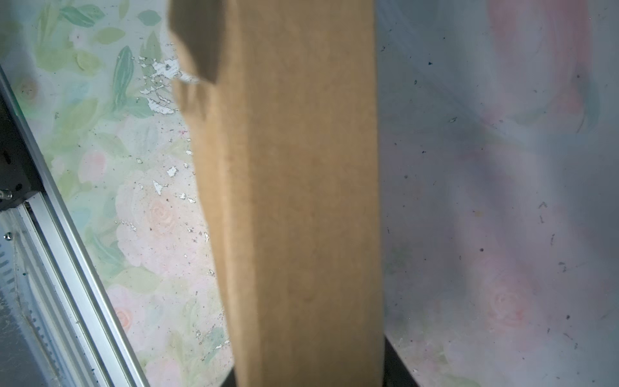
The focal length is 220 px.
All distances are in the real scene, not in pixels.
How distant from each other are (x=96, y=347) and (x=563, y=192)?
0.53 metres

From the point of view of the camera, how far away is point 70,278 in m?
0.27

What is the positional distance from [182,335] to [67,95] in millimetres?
292

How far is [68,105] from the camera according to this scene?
0.25 m

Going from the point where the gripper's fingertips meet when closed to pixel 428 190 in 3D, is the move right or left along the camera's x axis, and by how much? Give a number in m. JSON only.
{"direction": "right", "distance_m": 0.111}

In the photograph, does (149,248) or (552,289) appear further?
(149,248)

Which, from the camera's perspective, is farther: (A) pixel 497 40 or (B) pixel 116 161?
(B) pixel 116 161

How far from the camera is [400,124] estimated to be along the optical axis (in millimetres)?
210

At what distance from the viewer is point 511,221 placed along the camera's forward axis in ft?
0.67

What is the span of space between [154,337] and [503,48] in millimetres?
461

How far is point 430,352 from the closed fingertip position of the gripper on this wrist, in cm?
19.5

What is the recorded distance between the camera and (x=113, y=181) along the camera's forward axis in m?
0.25

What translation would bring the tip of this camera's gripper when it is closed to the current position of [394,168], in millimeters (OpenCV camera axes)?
(79, -82, 119)

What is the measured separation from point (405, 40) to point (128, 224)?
348 millimetres

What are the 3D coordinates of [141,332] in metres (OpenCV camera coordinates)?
(-0.210, 0.145, 0.261)

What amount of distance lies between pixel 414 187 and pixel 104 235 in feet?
1.16

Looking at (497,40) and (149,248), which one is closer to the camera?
(497,40)

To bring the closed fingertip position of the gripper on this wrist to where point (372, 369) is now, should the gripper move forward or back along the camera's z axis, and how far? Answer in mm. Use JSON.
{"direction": "back", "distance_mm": 39}

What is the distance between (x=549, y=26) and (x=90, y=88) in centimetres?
46.3

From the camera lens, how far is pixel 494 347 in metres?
0.21

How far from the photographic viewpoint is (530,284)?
0.20 metres

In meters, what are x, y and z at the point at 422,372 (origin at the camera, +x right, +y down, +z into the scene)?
(0.110, 0.162, 0.223)

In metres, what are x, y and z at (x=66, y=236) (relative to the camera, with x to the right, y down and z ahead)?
(-0.303, 0.038, 0.266)

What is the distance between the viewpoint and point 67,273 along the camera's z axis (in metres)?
0.27

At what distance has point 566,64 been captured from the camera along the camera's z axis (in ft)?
0.62
